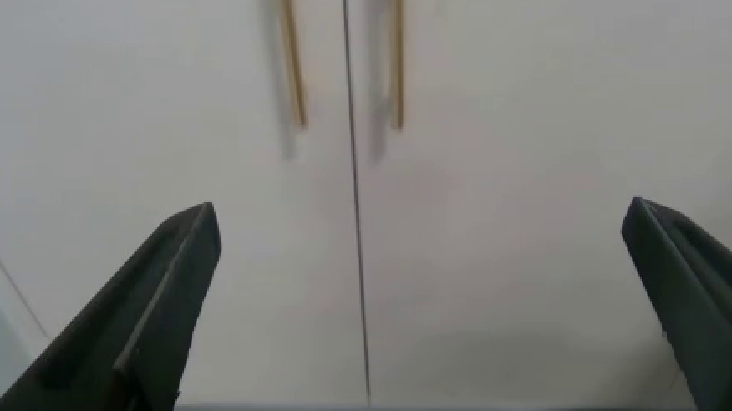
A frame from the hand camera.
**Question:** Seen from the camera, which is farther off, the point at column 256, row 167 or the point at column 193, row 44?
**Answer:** Between the point at column 256, row 167 and the point at column 193, row 44, the more distant from the lens is the point at column 256, row 167.

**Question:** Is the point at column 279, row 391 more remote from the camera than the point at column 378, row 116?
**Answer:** Yes

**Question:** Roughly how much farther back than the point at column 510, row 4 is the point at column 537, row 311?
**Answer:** Seen from the camera, the point at column 537, row 311 lies further off than the point at column 510, row 4 by about 212 mm.

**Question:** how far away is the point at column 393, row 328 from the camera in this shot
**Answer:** The distance from the camera to the point at column 393, row 328 is 650 mm.

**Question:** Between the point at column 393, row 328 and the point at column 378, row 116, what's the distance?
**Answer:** The straight-line distance between the point at column 393, row 328 and the point at column 378, row 116 is 286 mm.

